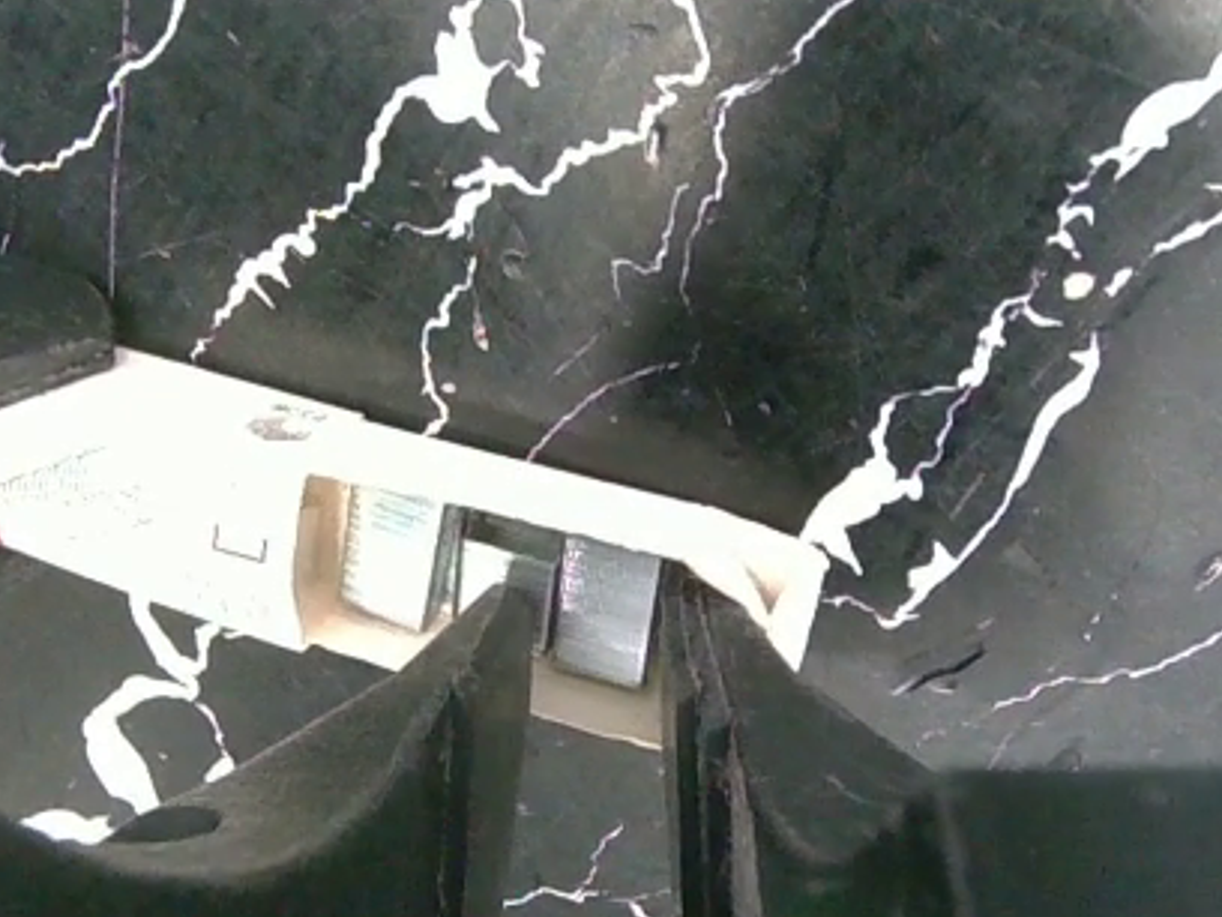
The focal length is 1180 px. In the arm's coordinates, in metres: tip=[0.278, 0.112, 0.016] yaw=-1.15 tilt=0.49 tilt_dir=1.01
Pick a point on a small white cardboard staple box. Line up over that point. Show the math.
Small white cardboard staple box: at (184, 486)
Spot straight below the gripper: (597, 602)
Offset right in the picture ≈ -0.046 m
Offset up in the picture ≈ 0.017 m
Picture right, in the arm's axes = (cos(yaw), sin(yaw)) = (cos(-1.15), sin(-1.15)) = (0.408, -0.913)
Picture up, in the arm's axes = (-sin(yaw), cos(yaw)) = (0.913, 0.408)
Move = offset right × picture right + offset up × picture up = -0.046 × (0.408, -0.913) + 0.017 × (0.913, 0.408) = (-0.003, 0.049) m
Goal = tip + move = (0.278, 0.112) + (-0.003, 0.049) = (0.275, 0.161) m
Distance to move = √((-0.003)² + 0.049²) = 0.049 m
Already lined up (within 0.02 m)? 0.049 ≥ 0.02, so no
